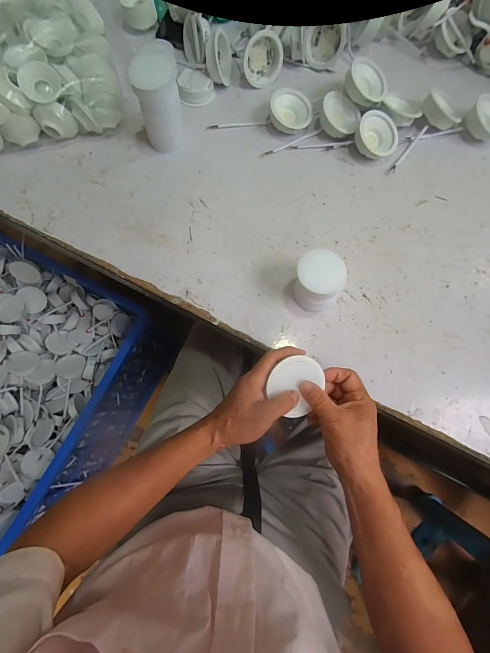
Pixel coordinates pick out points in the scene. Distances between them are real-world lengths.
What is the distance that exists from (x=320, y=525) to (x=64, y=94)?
30.05 inches

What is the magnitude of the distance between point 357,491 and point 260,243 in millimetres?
345

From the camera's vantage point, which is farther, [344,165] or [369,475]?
[344,165]

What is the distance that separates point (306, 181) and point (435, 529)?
3.401 feet

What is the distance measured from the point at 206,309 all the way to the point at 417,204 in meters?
0.376

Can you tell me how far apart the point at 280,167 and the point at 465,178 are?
0.988 ft

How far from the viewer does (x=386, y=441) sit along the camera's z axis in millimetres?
1080

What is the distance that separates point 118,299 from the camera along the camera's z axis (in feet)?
2.726

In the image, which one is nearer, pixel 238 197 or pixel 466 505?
pixel 238 197

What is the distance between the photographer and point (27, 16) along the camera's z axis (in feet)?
1.551

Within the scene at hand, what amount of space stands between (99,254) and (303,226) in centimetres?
31.7

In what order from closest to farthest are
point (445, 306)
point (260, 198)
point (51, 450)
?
1. point (445, 306)
2. point (260, 198)
3. point (51, 450)

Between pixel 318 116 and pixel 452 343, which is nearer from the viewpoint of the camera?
pixel 452 343

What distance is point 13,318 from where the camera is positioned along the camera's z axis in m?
0.766

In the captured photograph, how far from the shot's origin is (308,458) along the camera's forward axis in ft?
1.544

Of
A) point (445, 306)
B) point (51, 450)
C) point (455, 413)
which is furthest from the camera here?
point (51, 450)

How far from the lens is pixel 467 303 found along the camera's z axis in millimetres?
423

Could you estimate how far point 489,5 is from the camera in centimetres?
48.3

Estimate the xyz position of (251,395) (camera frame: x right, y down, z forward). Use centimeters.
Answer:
(0.7, 7.6, 32.1)

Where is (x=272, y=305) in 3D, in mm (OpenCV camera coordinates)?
(40, -31, 425)

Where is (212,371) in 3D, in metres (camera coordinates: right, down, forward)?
(-0.060, 0.083, 0.542)

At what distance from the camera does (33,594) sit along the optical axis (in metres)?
0.231

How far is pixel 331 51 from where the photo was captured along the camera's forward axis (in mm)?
517
